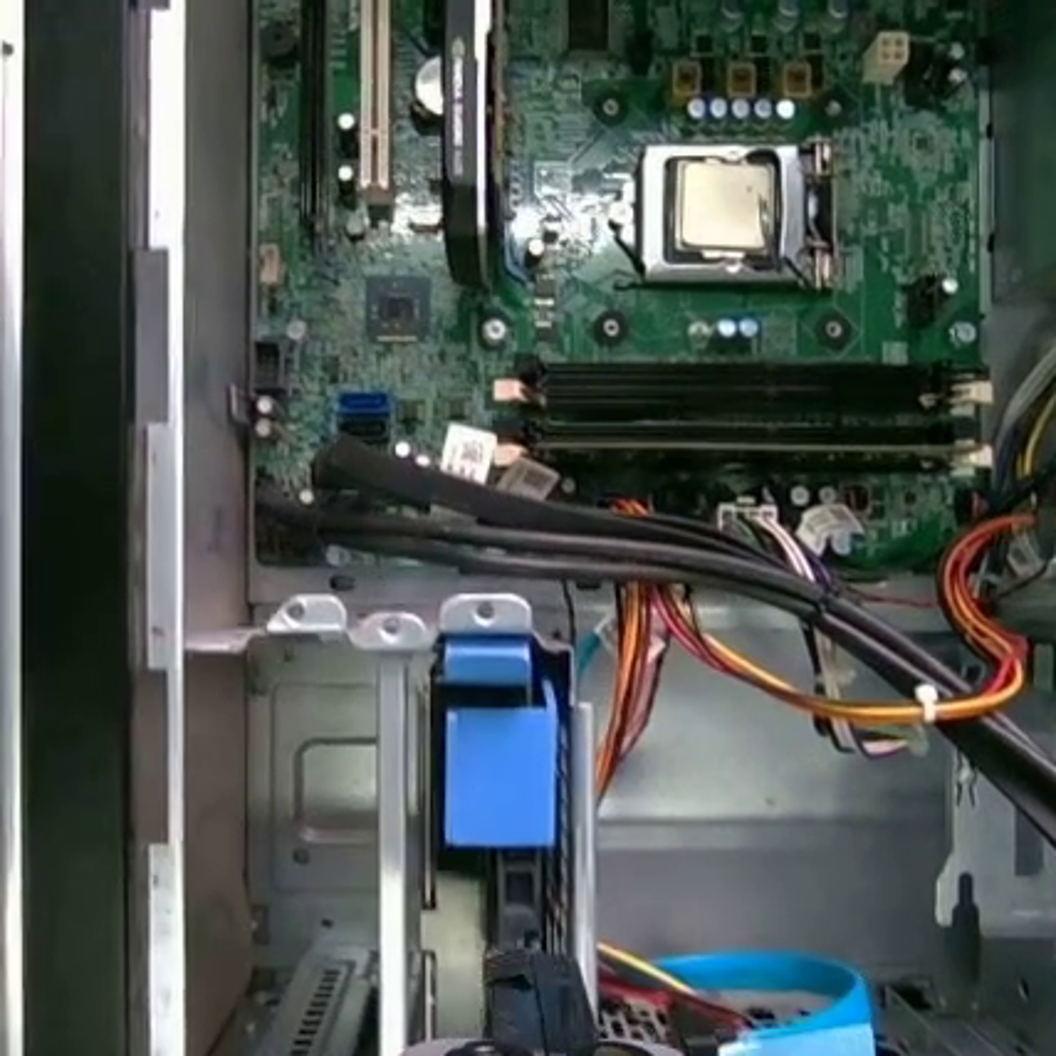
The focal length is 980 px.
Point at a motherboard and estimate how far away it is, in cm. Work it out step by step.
Pixel: (592, 248)
Endpoints: (255, 284), (980, 284)
Span in the image = 980 − 255 = 725 px
Actual span ≈ 24.2 cm
Distance = focal length × actual span / span in the image = 980 × 24.2 / 725 = 32.7 cm
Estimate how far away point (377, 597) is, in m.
0.334
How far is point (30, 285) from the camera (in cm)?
17.0
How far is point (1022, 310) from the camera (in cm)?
33.5
